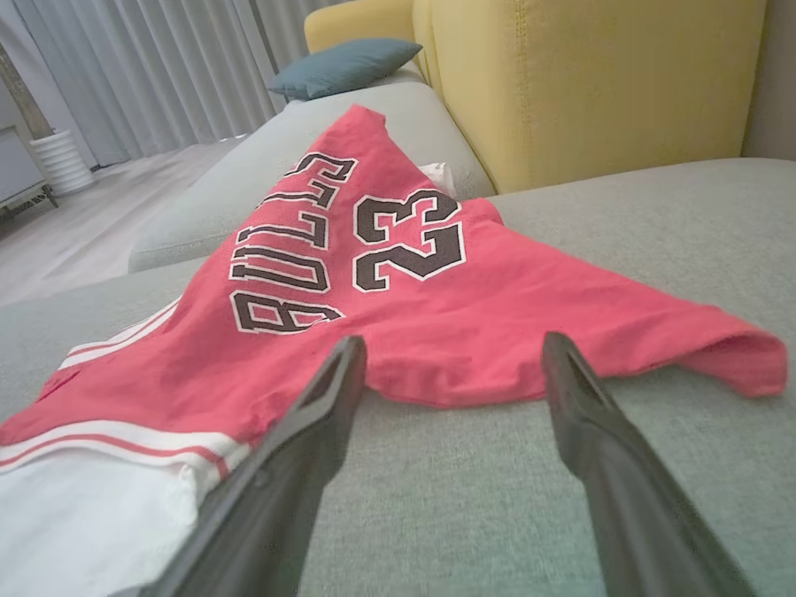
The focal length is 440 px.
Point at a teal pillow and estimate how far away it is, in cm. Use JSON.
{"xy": [359, 62], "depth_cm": 154.4}
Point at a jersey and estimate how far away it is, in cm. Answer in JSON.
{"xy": [362, 257], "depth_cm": 30.3}
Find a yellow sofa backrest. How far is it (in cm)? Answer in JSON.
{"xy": [586, 58], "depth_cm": 47.6}
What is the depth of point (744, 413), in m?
0.179
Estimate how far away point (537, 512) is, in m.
0.161
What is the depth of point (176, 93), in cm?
327.9
